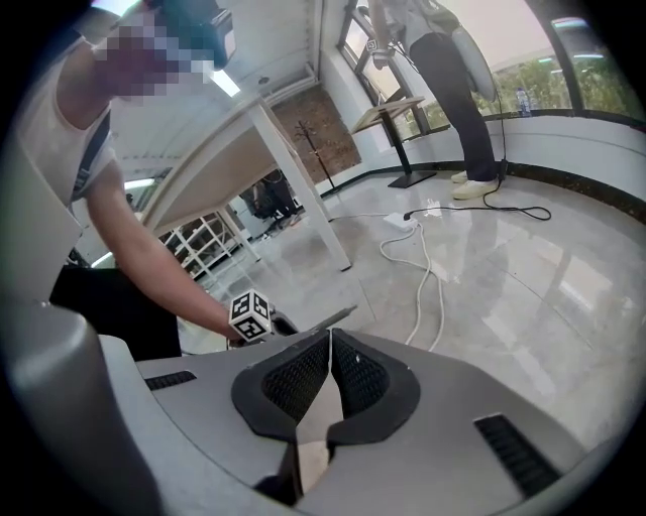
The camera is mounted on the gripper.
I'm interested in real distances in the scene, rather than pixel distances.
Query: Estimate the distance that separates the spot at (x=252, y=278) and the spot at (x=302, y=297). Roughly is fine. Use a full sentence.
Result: A straight line from the spot at (x=252, y=278) to the spot at (x=302, y=297) would be 74 centimeters long.
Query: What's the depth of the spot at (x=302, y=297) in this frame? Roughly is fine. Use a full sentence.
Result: Seen from the camera, the spot at (x=302, y=297) lies at a depth of 66 centimeters.
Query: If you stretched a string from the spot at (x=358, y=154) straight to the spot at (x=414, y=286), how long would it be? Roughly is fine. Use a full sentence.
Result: Measured in 3D, the distance from the spot at (x=358, y=154) to the spot at (x=414, y=286) is 359 centimeters.
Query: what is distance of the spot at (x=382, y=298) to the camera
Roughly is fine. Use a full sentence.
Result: Along the camera's viewing axis, the spot at (x=382, y=298) is 46 centimeters out.
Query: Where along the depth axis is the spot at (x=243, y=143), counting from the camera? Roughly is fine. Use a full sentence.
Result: The distance from the camera to the spot at (x=243, y=143) comes out to 44 centimeters.
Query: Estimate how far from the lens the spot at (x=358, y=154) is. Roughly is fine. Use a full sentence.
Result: The spot at (x=358, y=154) appears at a camera distance of 305 centimeters.
